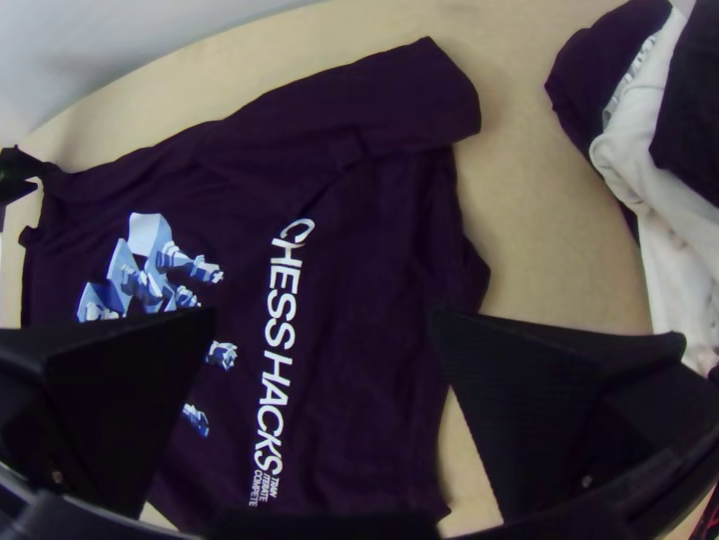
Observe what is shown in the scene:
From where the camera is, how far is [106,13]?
9.67 inches

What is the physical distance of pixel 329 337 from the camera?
0.25 m

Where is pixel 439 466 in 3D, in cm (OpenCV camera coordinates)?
(6.5, 15.3, 23.0)

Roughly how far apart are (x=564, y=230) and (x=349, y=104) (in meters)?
0.18

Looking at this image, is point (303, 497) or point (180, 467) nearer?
point (303, 497)

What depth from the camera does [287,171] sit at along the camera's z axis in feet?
0.84

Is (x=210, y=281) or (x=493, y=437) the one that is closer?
(x=493, y=437)

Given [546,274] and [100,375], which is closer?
[100,375]

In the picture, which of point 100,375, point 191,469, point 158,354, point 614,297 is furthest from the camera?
point 191,469

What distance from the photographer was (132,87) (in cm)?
33.5

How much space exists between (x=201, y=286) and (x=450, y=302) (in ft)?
0.67

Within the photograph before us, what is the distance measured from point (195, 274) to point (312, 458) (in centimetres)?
18.5

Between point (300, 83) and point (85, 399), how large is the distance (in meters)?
0.26

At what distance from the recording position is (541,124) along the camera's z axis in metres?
0.22

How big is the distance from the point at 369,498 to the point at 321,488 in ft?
0.13

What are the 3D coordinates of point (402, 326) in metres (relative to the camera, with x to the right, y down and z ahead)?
(0.031, 0.040, 0.238)

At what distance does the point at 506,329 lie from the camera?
7.2 cm

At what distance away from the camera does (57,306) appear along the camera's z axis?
1.099 feet

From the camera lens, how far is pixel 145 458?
63 millimetres

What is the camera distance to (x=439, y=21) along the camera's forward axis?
0.801 ft

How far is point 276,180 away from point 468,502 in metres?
0.31

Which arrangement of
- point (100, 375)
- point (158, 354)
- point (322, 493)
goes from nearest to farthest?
point (100, 375) < point (158, 354) < point (322, 493)

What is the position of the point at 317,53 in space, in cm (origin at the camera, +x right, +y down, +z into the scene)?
(-3.6, -19.9, 27.1)
